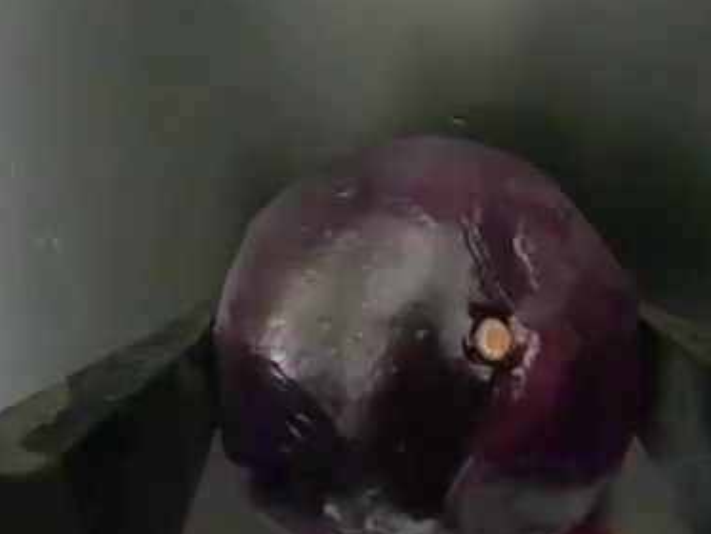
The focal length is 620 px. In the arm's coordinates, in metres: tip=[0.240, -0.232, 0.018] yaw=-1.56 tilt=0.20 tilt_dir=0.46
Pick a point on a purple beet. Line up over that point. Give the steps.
Purple beet: pixel (427, 328)
Going straight down, the gripper lands at: (424, 329)
Offset right in the picture: about 0.000 m
Offset up in the picture: about 0.010 m
Picture right, in the arm's axes = (cos(yaw), sin(yaw)) = (cos(-1.56), sin(-1.56)) = (0.011, -1.000)
Picture up, in the arm's axes = (-sin(yaw), cos(yaw)) = (1.000, 0.011)
Move = offset right * picture right + offset up * picture up = 0.000 * (0.011, -1.000) + 0.010 * (1.000, 0.011) = (0.010, 0.000) m
Goal = tip + move = (0.240, -0.232) + (0.010, 0.000) = (0.250, -0.232) m
Length of the move = sqrt(0.010^2 + 0.000^2) = 0.010 m
Lined up before the move (within 0.02 m)? 0.010 < 0.02, so yes
